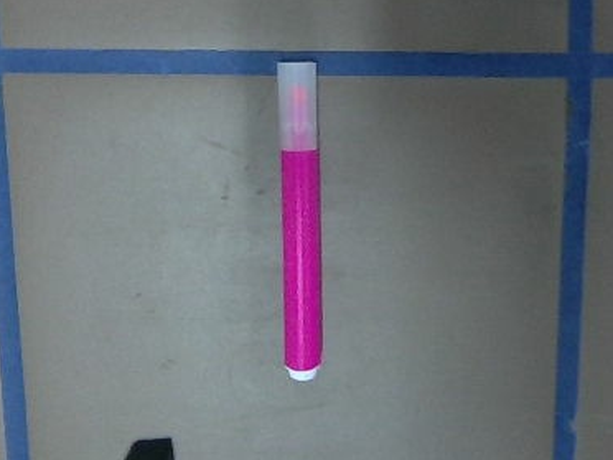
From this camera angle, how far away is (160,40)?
12.15 inches

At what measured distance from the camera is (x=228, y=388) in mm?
343

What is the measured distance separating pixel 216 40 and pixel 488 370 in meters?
0.184

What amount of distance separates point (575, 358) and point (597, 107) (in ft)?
0.361

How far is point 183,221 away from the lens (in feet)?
1.070

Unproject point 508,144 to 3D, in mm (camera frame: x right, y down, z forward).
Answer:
(84, -36, 314)

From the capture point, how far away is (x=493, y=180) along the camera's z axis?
318mm

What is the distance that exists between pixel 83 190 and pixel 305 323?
10.9 cm

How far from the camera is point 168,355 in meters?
0.340

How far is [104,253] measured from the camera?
0.330 meters

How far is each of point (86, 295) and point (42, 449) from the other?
0.074 m

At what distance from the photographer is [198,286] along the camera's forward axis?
333 millimetres

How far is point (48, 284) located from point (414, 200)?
6.29 inches

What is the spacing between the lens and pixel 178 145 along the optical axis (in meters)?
0.319

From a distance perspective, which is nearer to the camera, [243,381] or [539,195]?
[539,195]

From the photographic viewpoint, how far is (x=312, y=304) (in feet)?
1.068

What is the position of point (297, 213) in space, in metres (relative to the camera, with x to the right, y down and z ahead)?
(-0.004, -0.007, 0.317)

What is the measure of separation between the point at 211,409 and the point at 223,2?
0.176 m

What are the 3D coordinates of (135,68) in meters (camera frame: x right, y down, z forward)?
(-0.069, -0.066, 0.312)

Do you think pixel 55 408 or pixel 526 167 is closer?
pixel 526 167

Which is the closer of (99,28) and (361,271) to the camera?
(99,28)
